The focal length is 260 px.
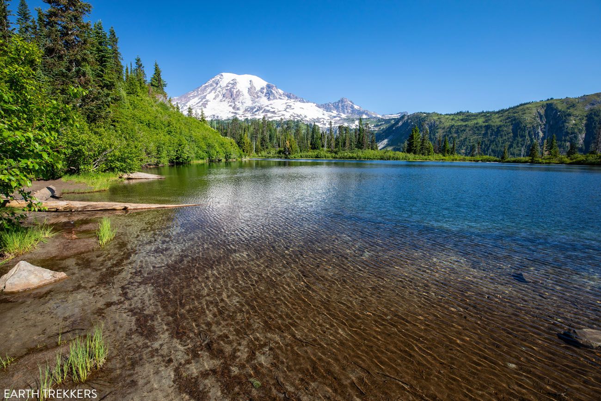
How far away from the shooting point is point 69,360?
583cm

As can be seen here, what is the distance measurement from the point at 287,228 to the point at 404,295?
10011 mm

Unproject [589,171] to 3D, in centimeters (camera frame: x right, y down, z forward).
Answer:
(8918, -898, 7900)

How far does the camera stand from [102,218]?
18.8m

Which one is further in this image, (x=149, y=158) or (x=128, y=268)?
(x=149, y=158)

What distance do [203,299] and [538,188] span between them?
52497 millimetres

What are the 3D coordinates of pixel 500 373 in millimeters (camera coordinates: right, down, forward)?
(4826, 4174, 6184)

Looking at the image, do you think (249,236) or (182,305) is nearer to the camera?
(182,305)

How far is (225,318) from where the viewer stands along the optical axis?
26.6 feet

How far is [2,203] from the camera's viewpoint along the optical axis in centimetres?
1038

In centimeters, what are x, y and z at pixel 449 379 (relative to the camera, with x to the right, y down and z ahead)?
(345, 416, 594)

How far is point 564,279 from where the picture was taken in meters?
11.1

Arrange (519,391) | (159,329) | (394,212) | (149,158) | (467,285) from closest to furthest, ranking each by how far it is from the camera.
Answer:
(519,391) → (159,329) → (467,285) → (394,212) → (149,158)

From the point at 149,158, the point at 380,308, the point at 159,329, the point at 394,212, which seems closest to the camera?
the point at 159,329

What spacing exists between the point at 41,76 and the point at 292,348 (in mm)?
59996

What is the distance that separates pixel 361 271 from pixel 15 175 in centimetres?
1379

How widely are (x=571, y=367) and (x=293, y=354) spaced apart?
6900mm

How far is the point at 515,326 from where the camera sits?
793 cm

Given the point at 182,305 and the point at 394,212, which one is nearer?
the point at 182,305

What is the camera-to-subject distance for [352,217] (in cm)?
2180

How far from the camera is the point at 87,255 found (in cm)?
1268

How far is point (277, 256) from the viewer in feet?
43.5

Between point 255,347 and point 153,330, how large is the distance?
3104mm
